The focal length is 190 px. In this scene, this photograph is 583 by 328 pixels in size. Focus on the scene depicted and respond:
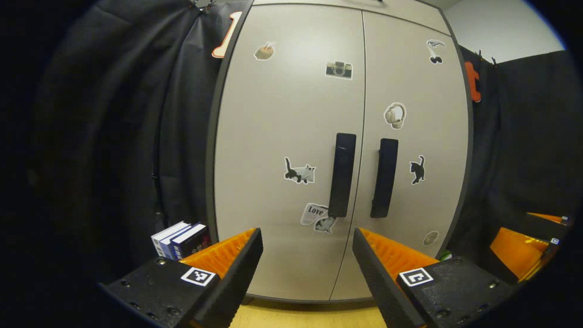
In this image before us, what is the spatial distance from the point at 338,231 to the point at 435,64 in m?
0.407

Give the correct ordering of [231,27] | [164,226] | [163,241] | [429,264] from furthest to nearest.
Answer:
[164,226], [231,27], [163,241], [429,264]

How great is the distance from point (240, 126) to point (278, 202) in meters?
0.145

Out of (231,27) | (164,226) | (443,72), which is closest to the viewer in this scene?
(443,72)

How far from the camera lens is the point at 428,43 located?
23.5 cm

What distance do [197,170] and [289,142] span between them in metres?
0.531

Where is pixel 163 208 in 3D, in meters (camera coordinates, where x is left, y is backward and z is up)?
(0.539, -0.639, -0.221)

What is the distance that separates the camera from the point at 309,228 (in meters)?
0.295

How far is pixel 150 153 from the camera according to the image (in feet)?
1.850

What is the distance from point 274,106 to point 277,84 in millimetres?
41

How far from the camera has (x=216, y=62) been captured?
0.597m

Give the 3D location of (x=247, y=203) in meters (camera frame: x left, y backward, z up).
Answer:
(0.072, -0.296, -0.074)

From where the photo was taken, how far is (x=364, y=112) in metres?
0.267

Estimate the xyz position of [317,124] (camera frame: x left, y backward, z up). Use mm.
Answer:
(-39, -274, 66)

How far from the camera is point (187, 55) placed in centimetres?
57.5

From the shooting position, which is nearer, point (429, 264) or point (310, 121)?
point (429, 264)

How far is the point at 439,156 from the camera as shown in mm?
265

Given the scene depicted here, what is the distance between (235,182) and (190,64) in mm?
655

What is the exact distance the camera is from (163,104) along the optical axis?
568mm

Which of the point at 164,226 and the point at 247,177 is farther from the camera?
the point at 164,226

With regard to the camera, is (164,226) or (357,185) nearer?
(357,185)

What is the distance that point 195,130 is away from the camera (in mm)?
642

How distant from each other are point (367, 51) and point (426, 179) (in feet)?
0.914
